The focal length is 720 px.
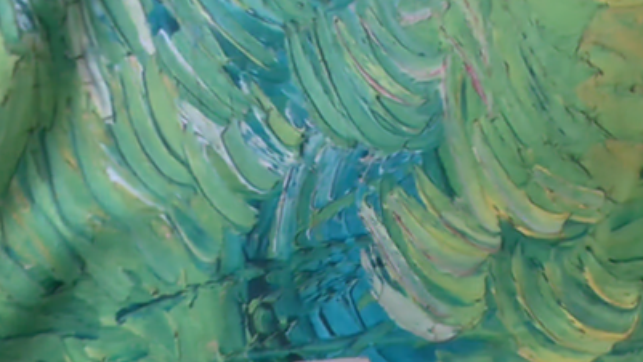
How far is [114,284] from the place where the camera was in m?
0.275

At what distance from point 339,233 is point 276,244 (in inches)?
0.97

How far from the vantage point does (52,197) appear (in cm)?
27.2

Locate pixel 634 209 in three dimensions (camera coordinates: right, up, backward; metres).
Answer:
(0.126, -0.011, -0.287)

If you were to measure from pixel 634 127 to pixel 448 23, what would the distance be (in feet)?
0.283

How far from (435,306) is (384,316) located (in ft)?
0.067

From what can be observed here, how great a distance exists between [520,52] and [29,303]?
20.9 cm

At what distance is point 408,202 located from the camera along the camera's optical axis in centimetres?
28.2

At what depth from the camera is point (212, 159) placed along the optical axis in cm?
27.9

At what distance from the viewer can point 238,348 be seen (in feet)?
0.900

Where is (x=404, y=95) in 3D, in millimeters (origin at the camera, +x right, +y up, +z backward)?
(33, 34, -283)

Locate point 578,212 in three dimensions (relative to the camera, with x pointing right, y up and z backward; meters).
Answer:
(0.103, -0.012, -0.286)

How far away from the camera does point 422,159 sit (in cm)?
28.3

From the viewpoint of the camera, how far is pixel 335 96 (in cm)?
28.2

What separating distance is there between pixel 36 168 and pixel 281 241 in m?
0.093

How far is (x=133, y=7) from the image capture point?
281 millimetres

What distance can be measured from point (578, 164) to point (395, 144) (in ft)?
0.244

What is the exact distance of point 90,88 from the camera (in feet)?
0.911
